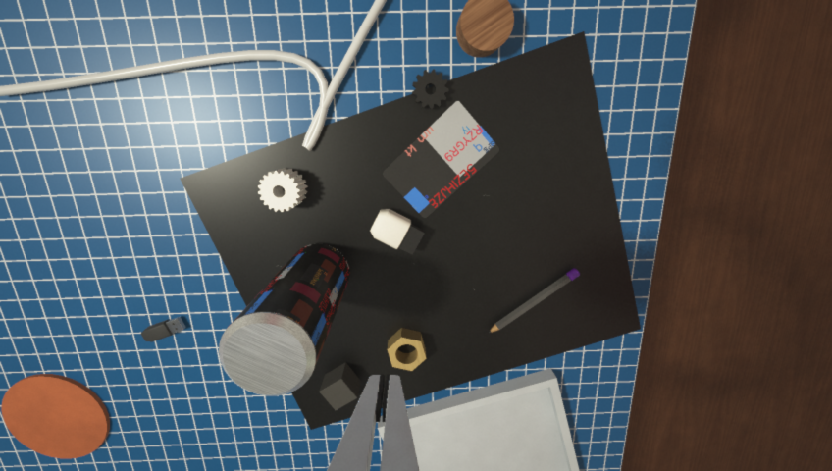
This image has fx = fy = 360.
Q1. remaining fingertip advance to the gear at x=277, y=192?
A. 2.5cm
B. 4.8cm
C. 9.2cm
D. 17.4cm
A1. D

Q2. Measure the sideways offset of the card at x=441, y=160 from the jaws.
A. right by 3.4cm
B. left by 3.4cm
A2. A

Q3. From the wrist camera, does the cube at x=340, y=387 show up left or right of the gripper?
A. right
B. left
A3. B

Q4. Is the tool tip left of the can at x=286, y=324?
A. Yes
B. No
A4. B

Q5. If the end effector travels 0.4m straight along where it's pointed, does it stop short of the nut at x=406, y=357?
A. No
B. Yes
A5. A

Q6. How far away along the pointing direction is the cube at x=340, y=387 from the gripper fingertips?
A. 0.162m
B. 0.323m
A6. A

